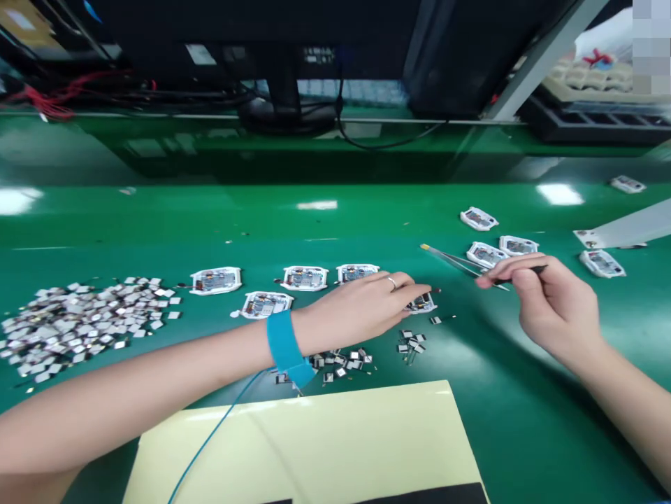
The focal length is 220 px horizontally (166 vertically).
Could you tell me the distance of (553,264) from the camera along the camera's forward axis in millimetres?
157

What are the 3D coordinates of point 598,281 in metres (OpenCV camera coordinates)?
(0.349, 0.051, 0.266)

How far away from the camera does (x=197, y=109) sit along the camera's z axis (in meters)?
0.45

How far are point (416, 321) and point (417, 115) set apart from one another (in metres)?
0.56

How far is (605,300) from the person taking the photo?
251 millimetres

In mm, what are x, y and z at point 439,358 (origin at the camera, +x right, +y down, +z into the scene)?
(106, 144, 211)

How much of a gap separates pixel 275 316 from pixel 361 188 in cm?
65.4

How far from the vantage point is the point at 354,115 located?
0.50 meters

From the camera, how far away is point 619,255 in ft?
0.95

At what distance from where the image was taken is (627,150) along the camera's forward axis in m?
0.44

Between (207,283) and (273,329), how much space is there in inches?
5.17

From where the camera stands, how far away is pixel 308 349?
0.535ft

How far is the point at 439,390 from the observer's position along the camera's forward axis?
194 millimetres

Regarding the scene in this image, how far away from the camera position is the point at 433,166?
2.141 feet

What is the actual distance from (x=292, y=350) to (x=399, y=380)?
122mm

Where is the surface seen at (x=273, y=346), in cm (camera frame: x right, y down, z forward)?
(-4.4, 9.1, 15.8)
